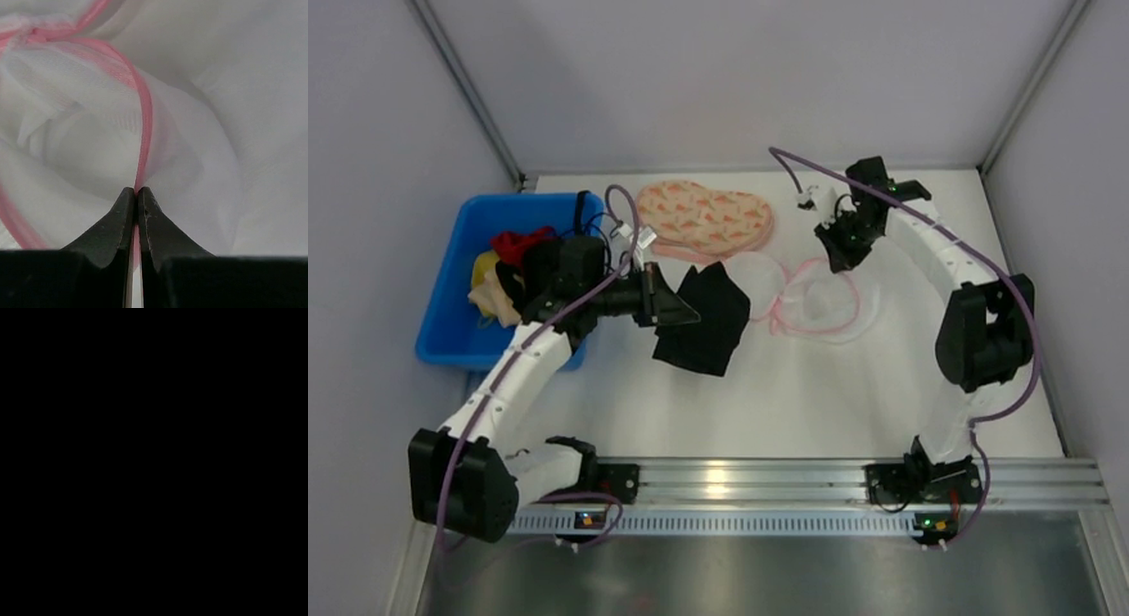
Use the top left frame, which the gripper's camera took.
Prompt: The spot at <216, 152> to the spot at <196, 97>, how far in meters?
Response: It comes to 0.047m.

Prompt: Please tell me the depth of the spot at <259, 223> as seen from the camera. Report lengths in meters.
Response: 0.268m or so.

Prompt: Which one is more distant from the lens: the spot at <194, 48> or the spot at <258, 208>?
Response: Farther: the spot at <258, 208>

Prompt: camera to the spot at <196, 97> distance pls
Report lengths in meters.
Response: Somewhere near 0.221m.

